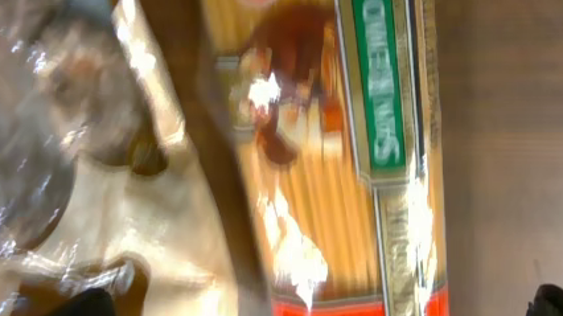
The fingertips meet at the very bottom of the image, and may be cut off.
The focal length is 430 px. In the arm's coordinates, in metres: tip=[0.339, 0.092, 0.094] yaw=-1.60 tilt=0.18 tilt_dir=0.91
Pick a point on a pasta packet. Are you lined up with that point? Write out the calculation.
Pasta packet: at (348, 119)
Where the gripper would land: (362, 183)
Error right in the picture: about -0.006 m
Error up in the picture: about 0.025 m
Picture right, in the arm's axes = (cos(yaw), sin(yaw)) = (cos(-1.60), sin(-1.60)) = (-0.029, -1.000)
Picture up, in the arm's axes = (-sin(yaw), cos(yaw)) = (1.000, -0.029)
Move = error right * picture right + error up * picture up = -0.006 * (-0.029, -1.000) + 0.025 * (1.000, -0.029) = (0.025, 0.005) m
Goal = tip + move = (0.339, 0.092) + (0.025, 0.005) = (0.364, 0.097) m
Length of the move = sqrt(0.025^2 + 0.005^2) = 0.025 m
Lined up (within 0.02 m)? 0.025 >= 0.02, so no
